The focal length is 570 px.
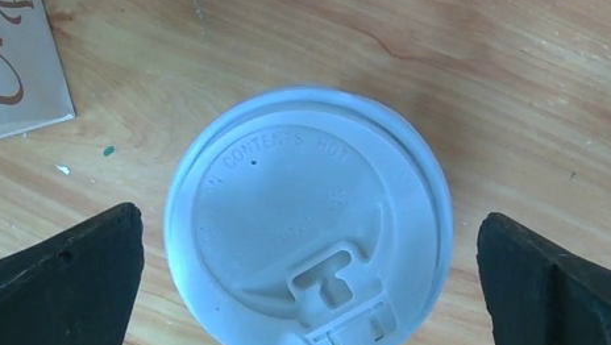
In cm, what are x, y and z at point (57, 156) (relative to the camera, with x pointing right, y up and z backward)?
(-12.0, 0.8, -27.9)

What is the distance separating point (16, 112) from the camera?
0.229 meters

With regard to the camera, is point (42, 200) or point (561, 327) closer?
point (561, 327)

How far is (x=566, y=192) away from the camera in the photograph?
0.254 m

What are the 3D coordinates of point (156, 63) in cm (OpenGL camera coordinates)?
(-7.0, 5.1, -26.7)

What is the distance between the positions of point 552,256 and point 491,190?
158 millimetres

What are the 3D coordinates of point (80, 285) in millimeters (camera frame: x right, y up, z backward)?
(-45, -23, -116)

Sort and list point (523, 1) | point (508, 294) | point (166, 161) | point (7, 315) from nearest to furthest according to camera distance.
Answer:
point (7, 315) → point (508, 294) → point (523, 1) → point (166, 161)

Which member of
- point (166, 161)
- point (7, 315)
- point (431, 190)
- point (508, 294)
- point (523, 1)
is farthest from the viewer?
point (166, 161)

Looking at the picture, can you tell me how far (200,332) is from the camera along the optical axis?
28.5 centimetres

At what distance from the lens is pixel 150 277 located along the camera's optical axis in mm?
283

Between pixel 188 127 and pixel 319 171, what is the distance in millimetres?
142

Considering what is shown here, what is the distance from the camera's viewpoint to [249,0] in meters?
0.257

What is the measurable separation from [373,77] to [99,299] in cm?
16.7

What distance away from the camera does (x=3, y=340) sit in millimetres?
90

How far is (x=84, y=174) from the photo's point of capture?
0.279 m

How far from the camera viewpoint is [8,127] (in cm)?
23.3

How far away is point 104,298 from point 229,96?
0.152 meters

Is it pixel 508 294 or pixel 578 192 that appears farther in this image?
pixel 578 192

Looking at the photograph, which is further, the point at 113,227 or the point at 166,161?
the point at 166,161

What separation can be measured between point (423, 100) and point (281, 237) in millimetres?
132

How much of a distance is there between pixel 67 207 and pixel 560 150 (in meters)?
0.236

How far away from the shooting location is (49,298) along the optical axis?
4.09 inches
